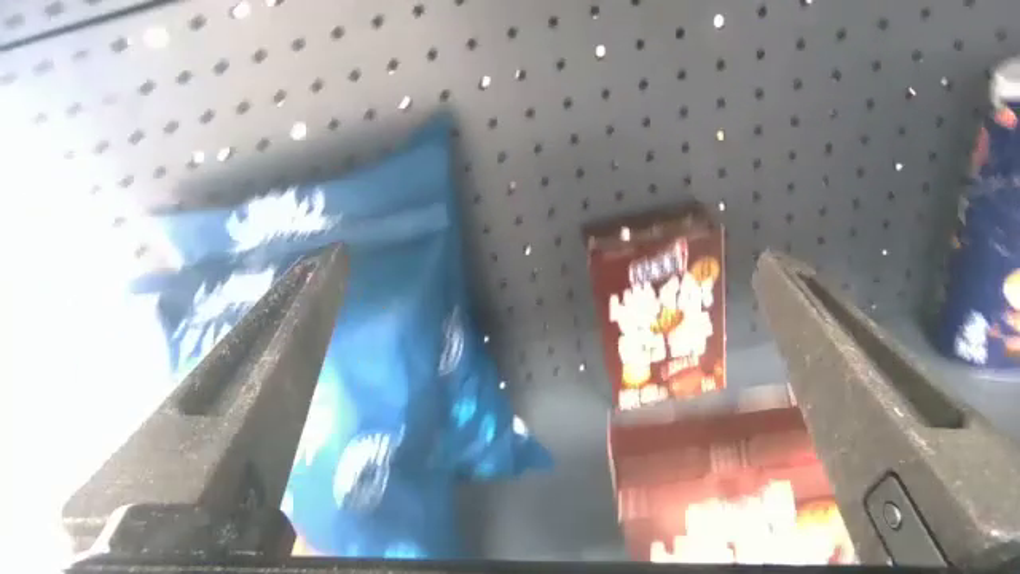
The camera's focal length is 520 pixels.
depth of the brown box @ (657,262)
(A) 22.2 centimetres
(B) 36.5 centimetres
B
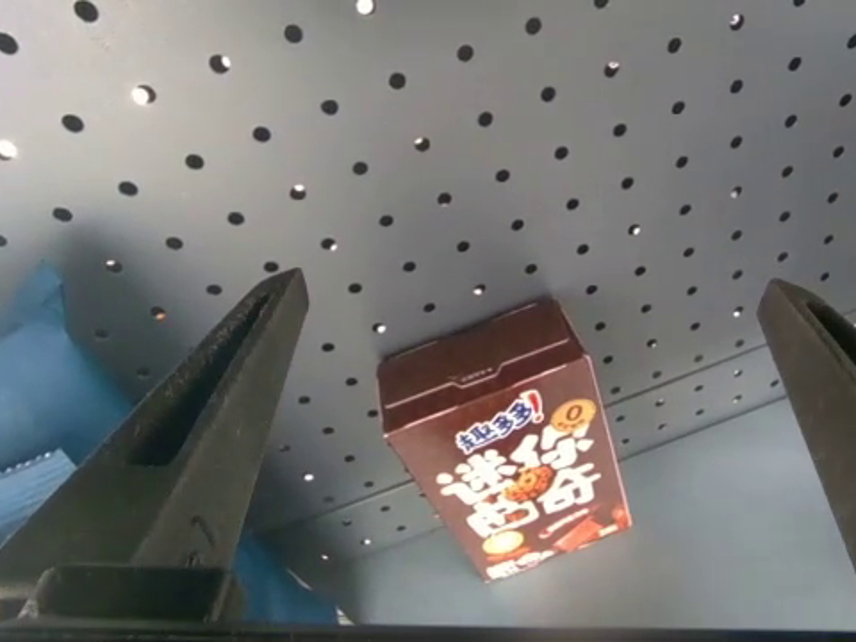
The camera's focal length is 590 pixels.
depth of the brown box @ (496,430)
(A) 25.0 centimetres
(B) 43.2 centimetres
A
